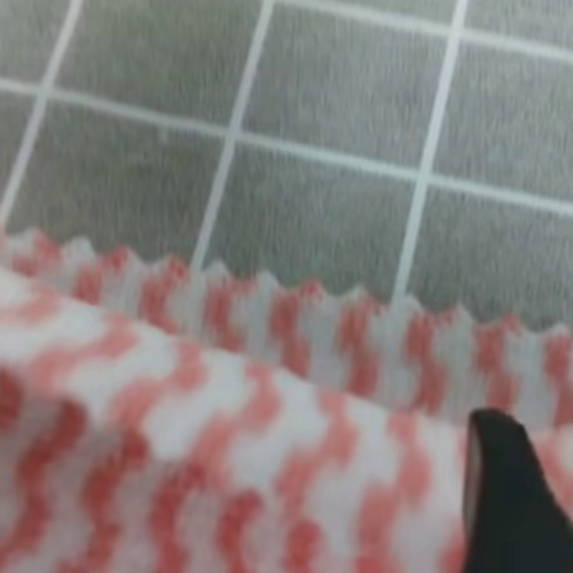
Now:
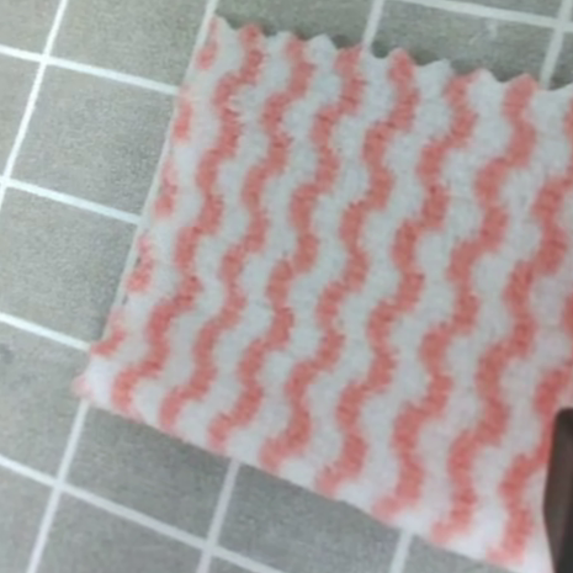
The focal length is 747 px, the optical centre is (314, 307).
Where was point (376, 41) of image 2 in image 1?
[38, 142]
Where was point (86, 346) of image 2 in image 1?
out of view
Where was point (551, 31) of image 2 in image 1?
[223, 140]
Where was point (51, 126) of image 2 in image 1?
out of view
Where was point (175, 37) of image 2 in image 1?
out of view
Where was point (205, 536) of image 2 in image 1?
out of view
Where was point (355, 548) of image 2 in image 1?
out of view
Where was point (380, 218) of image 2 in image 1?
[36, 335]
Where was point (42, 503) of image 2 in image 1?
out of view
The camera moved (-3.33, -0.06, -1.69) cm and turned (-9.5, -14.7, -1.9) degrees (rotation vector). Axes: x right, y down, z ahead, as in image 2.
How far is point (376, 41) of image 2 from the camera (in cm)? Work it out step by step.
Match in image 1: (38, 142)
Lens distortion: small
Without the rotation = (38, 142) rotated by (9.5, 14.7, 1.9) degrees = (240, 13)
Disparity in x = 240 − 376 = -136 px
Pixels from centre = 240 − 314 = -74 px
Depth = (focal length × move right − pixels from centre × move ahead) / disparity = (747 × (-3.33) − (-74) × (-1.69)) / (-136) = (-2487.51 − 125.06) / (-136) = -2612.57 / (-136) = 19.2 cm
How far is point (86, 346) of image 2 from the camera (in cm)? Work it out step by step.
Match in image 1: out of view, so can't triangulate
Depth ≈ 20.5 cm
